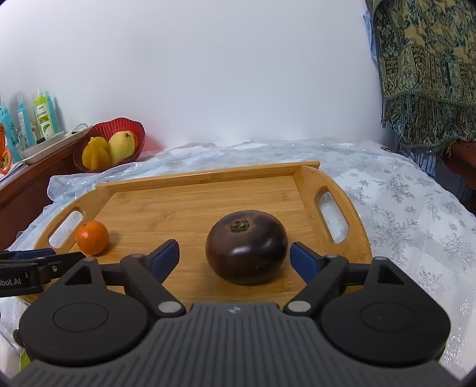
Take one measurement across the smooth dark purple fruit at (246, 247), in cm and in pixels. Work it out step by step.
True size ≈ 5.7 cm
Edge pixels: (246, 210), (246, 284)
Apparent size = 284 − 210 = 74 px
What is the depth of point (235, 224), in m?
0.166
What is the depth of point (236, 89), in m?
0.571
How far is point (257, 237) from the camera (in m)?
0.151
